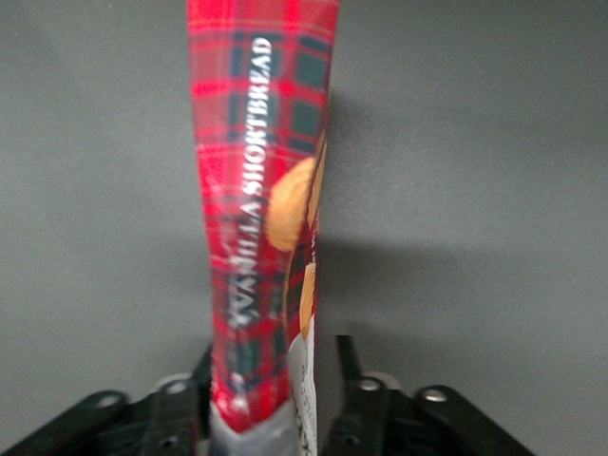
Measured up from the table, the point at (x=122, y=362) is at zero centimetres.
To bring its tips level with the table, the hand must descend four centimetres.
